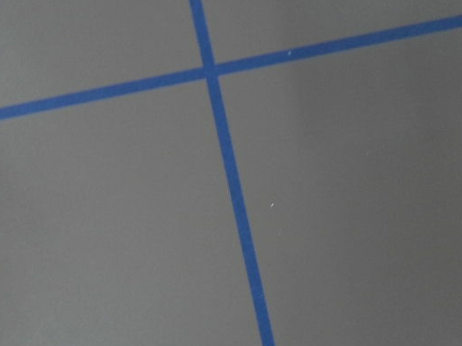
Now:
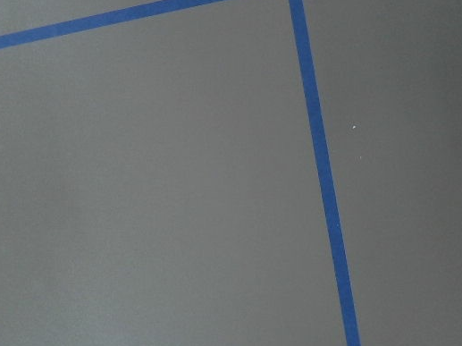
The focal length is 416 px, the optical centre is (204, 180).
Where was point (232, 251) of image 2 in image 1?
[164, 326]
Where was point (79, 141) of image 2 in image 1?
[10, 224]
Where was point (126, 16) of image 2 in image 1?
[55, 104]
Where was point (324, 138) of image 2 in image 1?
[246, 216]
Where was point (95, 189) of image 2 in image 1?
[27, 270]
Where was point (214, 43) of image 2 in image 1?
[140, 129]
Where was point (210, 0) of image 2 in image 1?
[135, 89]
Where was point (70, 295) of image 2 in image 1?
out of view
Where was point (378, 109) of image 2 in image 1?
[293, 188]
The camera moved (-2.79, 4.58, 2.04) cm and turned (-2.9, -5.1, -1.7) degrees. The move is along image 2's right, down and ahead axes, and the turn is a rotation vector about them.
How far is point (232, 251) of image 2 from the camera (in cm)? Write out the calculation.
In image 1: (164, 326)
Lens distortion: small
With the camera's turn undone = (164, 326) rotated by (2.9, 5.1, 1.7) degrees = (198, 301)
Parallax in y = 301 - 251 = 50 px
Pixels from centre = 301 - 180 = 121 px
Depth = (focal length · move down - pixels from centre · move ahead) / parallax = (416 · 4.58 - 121 · 2.04) / 50 = (1905.28 - 246.84) / 50 = 1658.44 / 50 = 33.2 cm
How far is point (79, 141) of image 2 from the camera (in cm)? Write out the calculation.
In image 1: (10, 224)
Lens distortion: small
With the camera's turn undone = (10, 224) rotated by (2.9, 5.1, 1.7) degrees = (53, 197)
Parallax in y = 197 - 141 = 56 px
Pixels from centre = 197 - 180 = 17 px
Depth = (focal length · move down - pixels from centre · move ahead) / parallax = (416 · 4.58 - 17 · 2.04) / 56 = (1905.28 - 34.68) / 56 = 1870.6 / 56 = 33.4 cm
